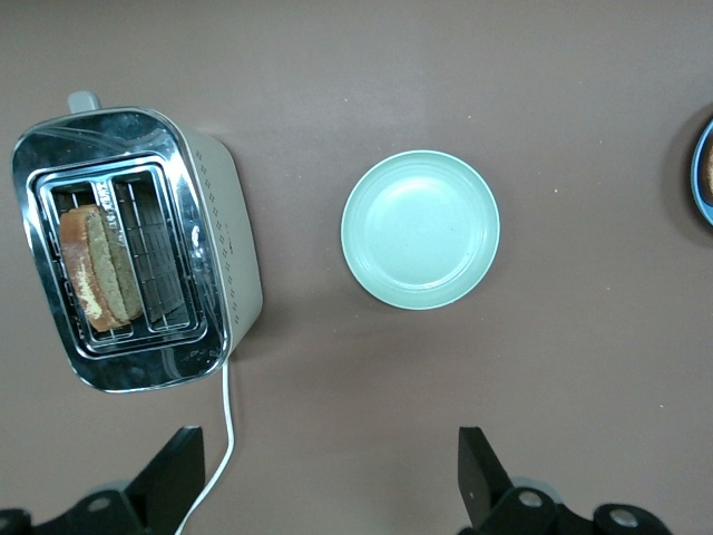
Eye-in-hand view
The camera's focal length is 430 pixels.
Of the mint-green plate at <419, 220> and the slice at <97, 264>, the manipulator's fingertips sit nearer to the slice.
You point straight at the toaster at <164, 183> after moving 15.6 centimeters to the left and 12.0 centimeters up.
Along the tool axis, the toaster sits beyond the tool tip by 21.1 centimeters.
